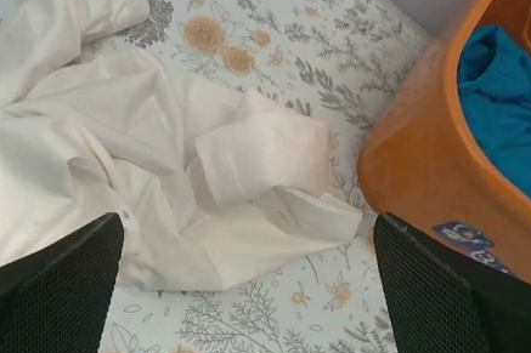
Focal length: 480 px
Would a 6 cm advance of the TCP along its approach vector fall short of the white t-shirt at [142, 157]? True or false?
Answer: true
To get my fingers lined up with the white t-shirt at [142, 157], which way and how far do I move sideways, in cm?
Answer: To be in line with the white t-shirt at [142, 157], the fingertips should slide 8.4 cm left.
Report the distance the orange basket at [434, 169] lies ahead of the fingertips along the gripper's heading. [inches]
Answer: Measured along the approach axis, the fingertips are short of the orange basket at [434, 169] by 5.2 in.
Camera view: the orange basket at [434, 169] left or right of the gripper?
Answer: From the hand's current position, the orange basket at [434, 169] is to the right.
